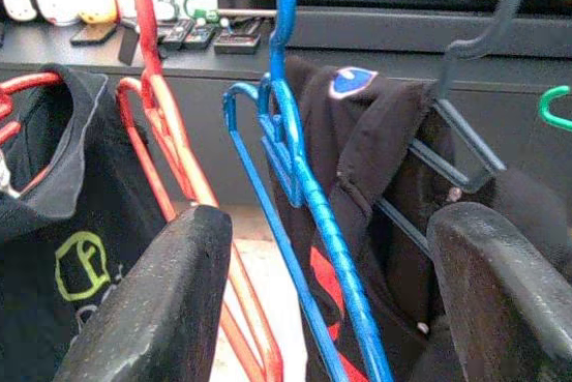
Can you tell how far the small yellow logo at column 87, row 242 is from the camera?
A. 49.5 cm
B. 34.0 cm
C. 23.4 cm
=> B.
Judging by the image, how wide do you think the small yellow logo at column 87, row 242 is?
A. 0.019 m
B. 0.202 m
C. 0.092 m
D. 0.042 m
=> D.
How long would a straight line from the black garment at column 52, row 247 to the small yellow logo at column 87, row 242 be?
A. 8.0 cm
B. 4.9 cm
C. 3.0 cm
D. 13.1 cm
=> C.
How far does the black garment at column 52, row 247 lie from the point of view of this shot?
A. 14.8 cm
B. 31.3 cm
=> B.
